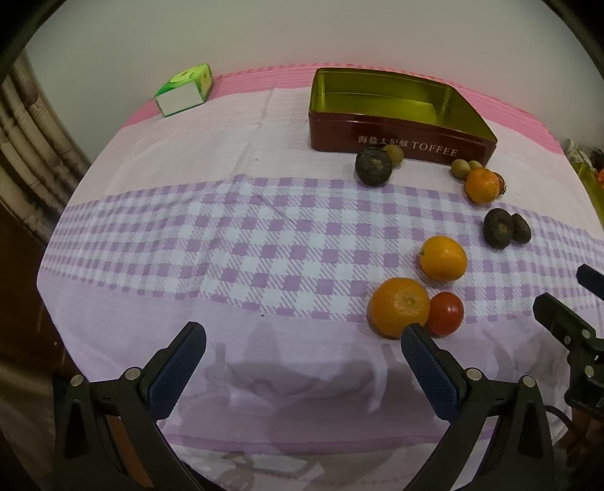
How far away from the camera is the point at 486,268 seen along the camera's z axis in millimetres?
166

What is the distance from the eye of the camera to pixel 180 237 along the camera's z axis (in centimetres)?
20.3

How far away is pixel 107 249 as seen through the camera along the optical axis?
8.34 inches

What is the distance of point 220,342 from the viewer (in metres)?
0.16

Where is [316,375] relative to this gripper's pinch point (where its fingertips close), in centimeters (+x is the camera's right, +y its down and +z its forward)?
(1.0, 4.7, 1.3)

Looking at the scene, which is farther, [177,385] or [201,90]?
[201,90]

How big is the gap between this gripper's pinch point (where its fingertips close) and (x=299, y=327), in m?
0.03

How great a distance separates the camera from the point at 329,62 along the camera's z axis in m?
0.39

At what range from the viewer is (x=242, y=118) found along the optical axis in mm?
299

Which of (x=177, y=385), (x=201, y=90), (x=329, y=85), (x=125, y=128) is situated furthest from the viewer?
(x=125, y=128)

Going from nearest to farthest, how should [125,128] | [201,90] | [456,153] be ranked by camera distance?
[456,153] < [201,90] < [125,128]

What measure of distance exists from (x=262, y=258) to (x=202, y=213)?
0.08 meters

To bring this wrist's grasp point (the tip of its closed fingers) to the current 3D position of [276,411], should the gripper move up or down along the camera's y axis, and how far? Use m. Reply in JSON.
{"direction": "down", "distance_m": 0.072}

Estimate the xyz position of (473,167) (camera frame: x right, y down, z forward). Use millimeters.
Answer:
(197, -101, 198)

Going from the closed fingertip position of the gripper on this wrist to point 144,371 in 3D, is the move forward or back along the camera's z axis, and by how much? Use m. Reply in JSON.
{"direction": "back", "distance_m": 0.068}

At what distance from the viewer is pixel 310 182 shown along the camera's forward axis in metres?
0.22

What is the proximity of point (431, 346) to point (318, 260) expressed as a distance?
11.8cm

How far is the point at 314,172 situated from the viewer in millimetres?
229

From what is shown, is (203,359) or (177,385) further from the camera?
(203,359)

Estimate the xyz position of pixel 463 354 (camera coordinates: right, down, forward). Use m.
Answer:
(0.128, 0.078, 0.138)

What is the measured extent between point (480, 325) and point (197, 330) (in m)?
0.20

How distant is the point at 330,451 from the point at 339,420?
2.6 centimetres

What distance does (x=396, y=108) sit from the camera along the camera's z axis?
28.6 centimetres

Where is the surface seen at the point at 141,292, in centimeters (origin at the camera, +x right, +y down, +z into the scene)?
(-15.4, 3.5, 18.4)

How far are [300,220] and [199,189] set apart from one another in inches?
4.92

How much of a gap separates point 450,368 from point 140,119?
66.2cm
